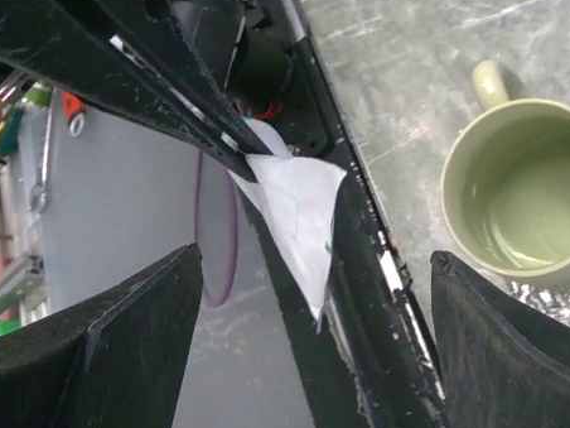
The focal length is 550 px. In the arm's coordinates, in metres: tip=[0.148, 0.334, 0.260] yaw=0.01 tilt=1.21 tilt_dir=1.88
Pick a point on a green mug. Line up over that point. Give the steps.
Green mug: pixel (549, 187)
Where the gripper would land: (340, 263)
Gap right in the picture ~ -0.004 m
Gap up in the picture ~ 0.067 m
Picture right, in the arm's axes = (cos(yaw), sin(yaw)) = (cos(0.01), sin(0.01)) = (1.000, 0.010)
Picture up, in the arm's axes = (-sin(yaw), cos(yaw)) = (-0.010, 1.000)
Move = gap right * picture right + gap up * picture up = -0.004 * (1.000, 0.010) + 0.067 * (-0.010, 1.000) = (-0.005, 0.067) m
New position = tip + move = (0.148, 0.334) + (-0.005, 0.067) = (0.143, 0.401) m
Distance to move = sqrt((-0.005)**2 + 0.067**2) = 0.067 m
Already lined up (within 0.02 m)? 0.067 >= 0.02, so no
